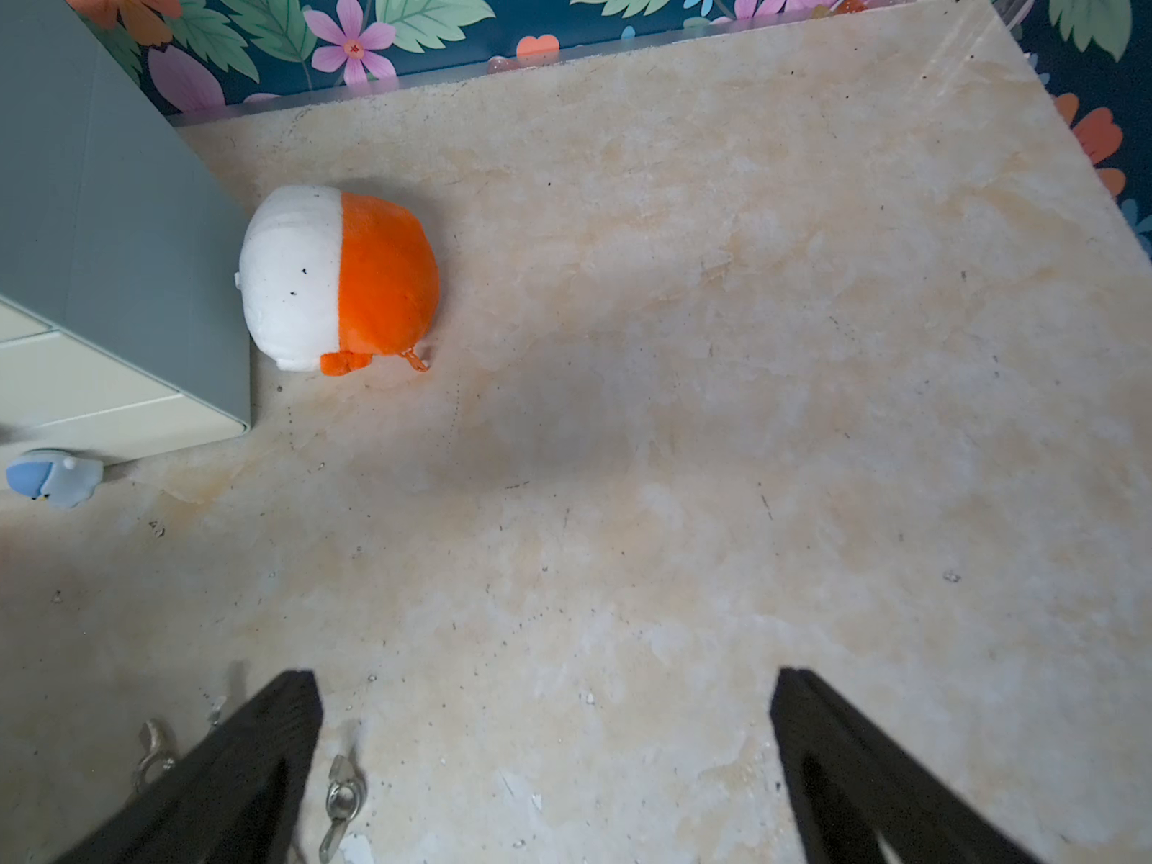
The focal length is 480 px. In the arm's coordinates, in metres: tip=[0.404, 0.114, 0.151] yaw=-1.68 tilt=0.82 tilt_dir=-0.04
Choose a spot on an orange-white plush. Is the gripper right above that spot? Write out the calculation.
Orange-white plush: pixel (339, 268)
Spot straight below the gripper: (548, 653)
Offset right in the image ≈ -0.093 m
Offset up in the image ≈ 0.155 m
Image right, in the arm's axes = (cos(yaw), sin(yaw)) = (cos(-1.68), sin(-1.68)) = (-0.109, -0.994)
Image up, in the arm's axes = (-sin(yaw), cos(yaw)) = (0.994, -0.109)
Move = offset right × image right + offset up × image up = -0.093 × (-0.109, -0.994) + 0.155 × (0.994, -0.109) = (0.164, 0.076) m
Target = tip + move = (0.404, 0.114) + (0.164, 0.076) = (0.568, 0.190) m
Length of the move = √(0.164² + 0.076²) = 0.181 m
Lined up (within 0.02 m)? 0.181 ≥ 0.02, so no
